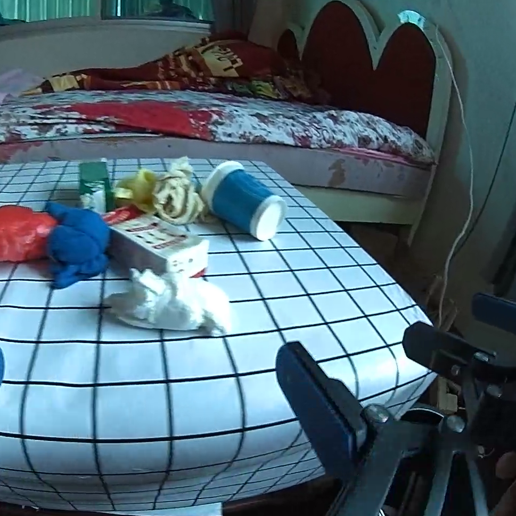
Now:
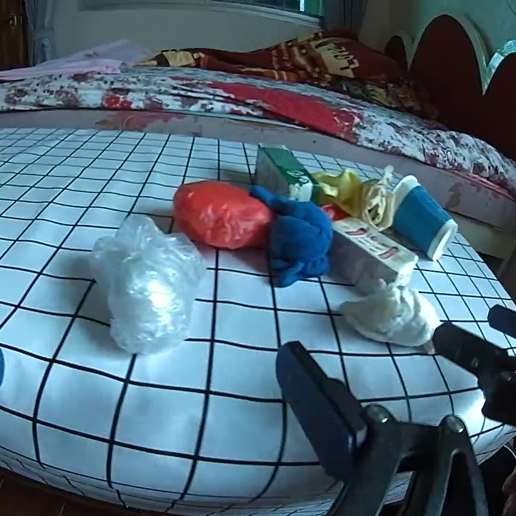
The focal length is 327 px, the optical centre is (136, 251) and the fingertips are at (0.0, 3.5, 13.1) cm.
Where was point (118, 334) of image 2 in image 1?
out of view
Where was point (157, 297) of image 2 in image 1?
out of view
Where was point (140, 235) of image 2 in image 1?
out of view
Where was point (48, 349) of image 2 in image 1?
out of view
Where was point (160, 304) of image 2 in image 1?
out of view
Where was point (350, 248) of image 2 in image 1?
[128, 244]
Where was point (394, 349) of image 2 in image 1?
[168, 334]
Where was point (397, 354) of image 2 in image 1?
[170, 339]
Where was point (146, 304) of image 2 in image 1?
out of view
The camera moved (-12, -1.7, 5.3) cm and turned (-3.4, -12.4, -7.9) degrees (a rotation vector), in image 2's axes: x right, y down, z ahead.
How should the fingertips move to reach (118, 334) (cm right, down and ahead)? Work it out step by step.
Same point in image 1: out of view, so can't triangulate
Depth by eye: about 17.0 cm
Right of the camera = (x - centre x) * depth / focal length = (118 - 136) * 17.0 / 327 = -0.9 cm
Down from the camera = (y - centre y) * depth / focal length = (334 - 251) * 17.0 / 327 = 4.3 cm
Offset = (right, down, depth) - fingertips = (-0.9, 4.3, 17.0) - (0.0, 3.5, 13.1) = (-0.9, 0.8, 3.9) cm
Is that point where the fingertips would close? no
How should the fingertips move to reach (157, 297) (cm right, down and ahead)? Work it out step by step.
Same point in image 1: out of view, so can't triangulate
Depth by eye: about 16.8 cm
Right of the camera = (x - centre x) * depth / focal length = (157 - 136) * 16.8 / 327 = 1.1 cm
Down from the camera = (y - centre y) * depth / focal length = (297 - 251) * 16.8 / 327 = 2.4 cm
Offset = (right, down, depth) - fingertips = (1.1, 2.4, 16.8) - (0.0, 3.5, 13.1) = (1.1, -1.1, 3.7) cm
Is that point where the fingertips would close? no
